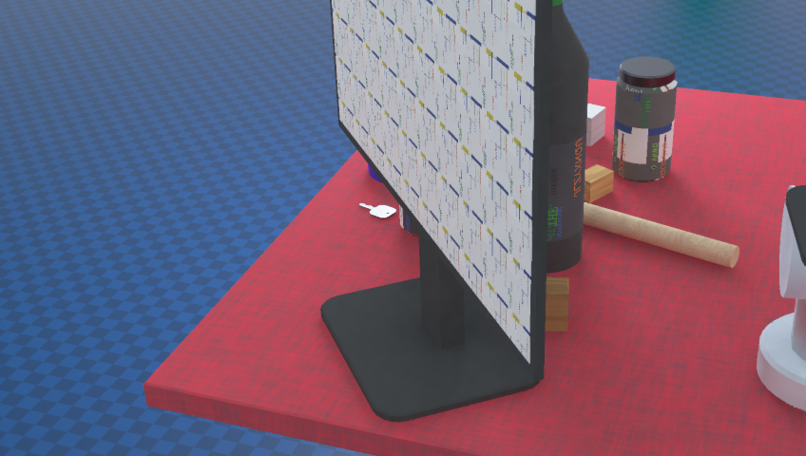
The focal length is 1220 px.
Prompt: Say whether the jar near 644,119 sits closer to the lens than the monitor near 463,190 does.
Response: No

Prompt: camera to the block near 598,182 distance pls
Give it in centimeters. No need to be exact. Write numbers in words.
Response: One hundred forty-seven centimetres

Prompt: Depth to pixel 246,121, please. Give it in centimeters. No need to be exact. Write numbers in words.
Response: Three hundred twenty-one centimetres

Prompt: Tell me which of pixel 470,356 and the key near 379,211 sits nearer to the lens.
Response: Pixel 470,356

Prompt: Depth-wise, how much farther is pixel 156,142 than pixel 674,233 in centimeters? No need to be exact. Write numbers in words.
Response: One hundred seventy-six centimetres

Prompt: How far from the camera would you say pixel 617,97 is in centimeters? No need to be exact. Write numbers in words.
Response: One hundred forty-nine centimetres

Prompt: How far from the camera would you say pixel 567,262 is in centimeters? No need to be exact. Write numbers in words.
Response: One hundred thirty-four centimetres

